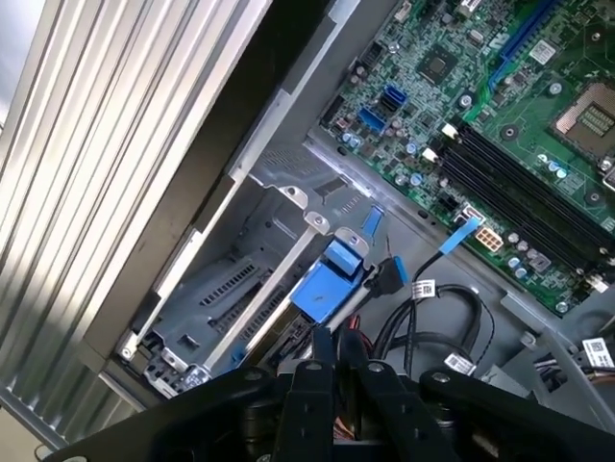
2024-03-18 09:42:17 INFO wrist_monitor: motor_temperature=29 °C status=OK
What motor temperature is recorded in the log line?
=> The recorded motor temperature is 29 °C.
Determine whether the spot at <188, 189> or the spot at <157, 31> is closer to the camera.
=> The spot at <188, 189>
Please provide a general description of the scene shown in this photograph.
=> The photograph shows an opened desktop computer case with a green circuit board at the upper right and several black cables near the centre. Blue parts stand out against the grey metal interior, while a ridged, silvery surface lies to the left. Black parts of a gripper extend into the view from the bottom edge.
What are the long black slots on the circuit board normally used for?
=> They are normally used to hold memory modules.
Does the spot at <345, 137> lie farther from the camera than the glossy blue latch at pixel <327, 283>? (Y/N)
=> Y
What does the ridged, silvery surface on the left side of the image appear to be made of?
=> It appears to be metal.
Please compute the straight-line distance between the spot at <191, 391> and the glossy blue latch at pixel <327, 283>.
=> About 3.7 inches
